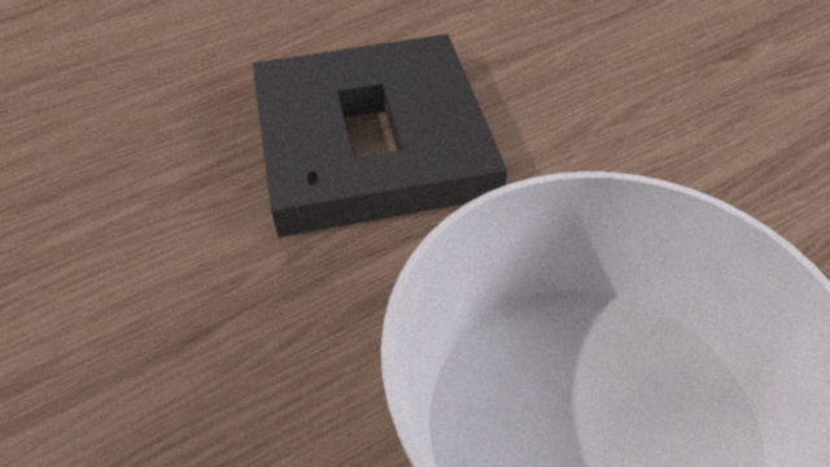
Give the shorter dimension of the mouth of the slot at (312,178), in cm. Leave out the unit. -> 0.5
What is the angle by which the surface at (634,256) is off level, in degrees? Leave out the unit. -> 76
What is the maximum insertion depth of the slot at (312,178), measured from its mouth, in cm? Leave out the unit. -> 0.3
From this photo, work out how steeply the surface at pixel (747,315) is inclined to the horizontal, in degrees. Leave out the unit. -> 77
